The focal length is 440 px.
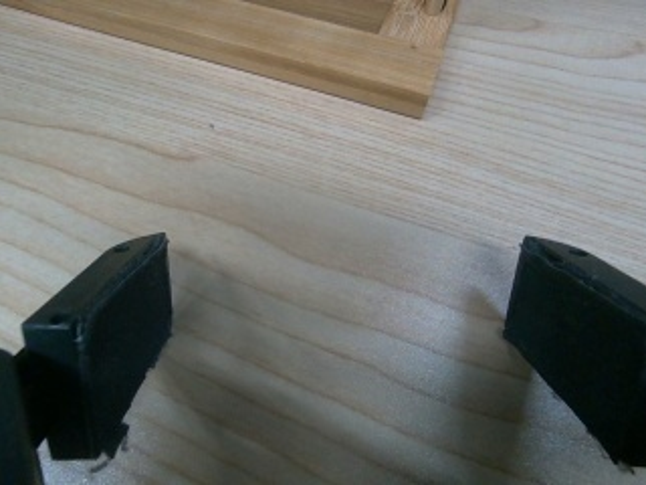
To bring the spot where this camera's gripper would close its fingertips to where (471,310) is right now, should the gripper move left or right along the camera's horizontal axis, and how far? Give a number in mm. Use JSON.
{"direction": "right", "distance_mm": 34}

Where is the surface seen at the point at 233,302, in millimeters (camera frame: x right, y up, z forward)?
(-22, -14, 105)

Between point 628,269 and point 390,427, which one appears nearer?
point 390,427

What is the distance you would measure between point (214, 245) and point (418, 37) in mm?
90

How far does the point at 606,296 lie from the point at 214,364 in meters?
0.076

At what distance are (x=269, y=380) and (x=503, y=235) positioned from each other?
0.071m

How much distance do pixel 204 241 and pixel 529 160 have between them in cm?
9.6

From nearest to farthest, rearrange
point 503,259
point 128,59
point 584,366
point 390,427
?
point 584,366 < point 390,427 < point 503,259 < point 128,59

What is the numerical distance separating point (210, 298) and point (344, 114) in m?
0.069

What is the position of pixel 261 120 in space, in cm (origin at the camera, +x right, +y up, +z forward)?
(-1.9, 3.7, 13.2)

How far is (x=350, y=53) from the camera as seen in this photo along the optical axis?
0.132m

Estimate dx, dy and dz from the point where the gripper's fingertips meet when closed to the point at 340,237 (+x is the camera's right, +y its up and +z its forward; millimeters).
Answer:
(3, 8, 3)

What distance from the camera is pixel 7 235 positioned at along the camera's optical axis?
0.109 m

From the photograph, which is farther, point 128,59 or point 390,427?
point 128,59

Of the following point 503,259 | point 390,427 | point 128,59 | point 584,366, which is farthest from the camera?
point 128,59

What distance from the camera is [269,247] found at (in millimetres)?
113

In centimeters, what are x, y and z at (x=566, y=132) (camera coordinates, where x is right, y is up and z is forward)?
(7.3, 3.3, 13.7)

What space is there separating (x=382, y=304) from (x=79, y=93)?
11.3cm

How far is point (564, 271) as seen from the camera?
3.06 inches

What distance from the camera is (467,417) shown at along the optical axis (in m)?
0.097

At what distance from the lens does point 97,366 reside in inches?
2.44

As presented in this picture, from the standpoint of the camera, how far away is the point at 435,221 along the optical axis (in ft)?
0.393

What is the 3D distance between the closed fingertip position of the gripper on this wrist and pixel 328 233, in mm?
9

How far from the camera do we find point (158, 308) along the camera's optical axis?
0.269ft

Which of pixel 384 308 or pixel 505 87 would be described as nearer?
pixel 384 308

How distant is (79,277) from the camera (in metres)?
0.069

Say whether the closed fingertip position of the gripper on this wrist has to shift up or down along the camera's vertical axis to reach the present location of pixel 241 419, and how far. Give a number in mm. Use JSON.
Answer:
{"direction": "down", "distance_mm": 32}
